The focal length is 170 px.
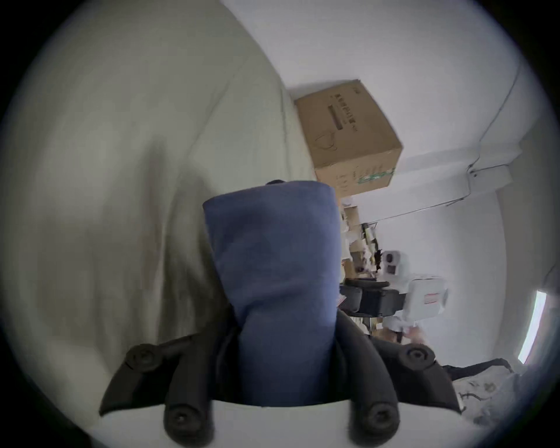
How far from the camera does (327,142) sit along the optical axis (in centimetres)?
77.9

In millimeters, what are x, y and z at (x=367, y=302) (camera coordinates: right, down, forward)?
(109, 98, 175)

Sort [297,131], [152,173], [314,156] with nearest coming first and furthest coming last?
[152,173]
[297,131]
[314,156]

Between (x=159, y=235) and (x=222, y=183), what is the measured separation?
0.078m

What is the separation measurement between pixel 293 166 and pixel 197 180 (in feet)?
1.045

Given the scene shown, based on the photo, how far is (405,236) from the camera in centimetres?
253.7

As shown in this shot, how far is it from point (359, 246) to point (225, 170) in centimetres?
181.1

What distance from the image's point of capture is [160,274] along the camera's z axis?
0.075 m

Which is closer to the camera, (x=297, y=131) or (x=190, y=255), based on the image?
(x=190, y=255)

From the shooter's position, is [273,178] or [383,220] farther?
[383,220]

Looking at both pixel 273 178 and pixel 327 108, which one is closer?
pixel 273 178

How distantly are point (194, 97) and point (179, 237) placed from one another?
5.28 inches

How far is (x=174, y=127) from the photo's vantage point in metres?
0.096

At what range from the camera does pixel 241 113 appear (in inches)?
7.81

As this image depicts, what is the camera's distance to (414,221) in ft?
8.168

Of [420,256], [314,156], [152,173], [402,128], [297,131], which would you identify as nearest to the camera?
[152,173]

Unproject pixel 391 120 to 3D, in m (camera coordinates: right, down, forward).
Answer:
(1.004, -0.947, 1.084)

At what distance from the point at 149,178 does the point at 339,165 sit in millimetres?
834

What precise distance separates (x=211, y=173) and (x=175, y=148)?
0.131ft

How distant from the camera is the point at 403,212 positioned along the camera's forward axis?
8.293 ft

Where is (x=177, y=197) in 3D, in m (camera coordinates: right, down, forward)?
(-0.068, -0.018, 0.096)

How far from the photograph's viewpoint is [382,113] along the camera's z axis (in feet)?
2.186

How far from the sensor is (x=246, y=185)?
0.178 m
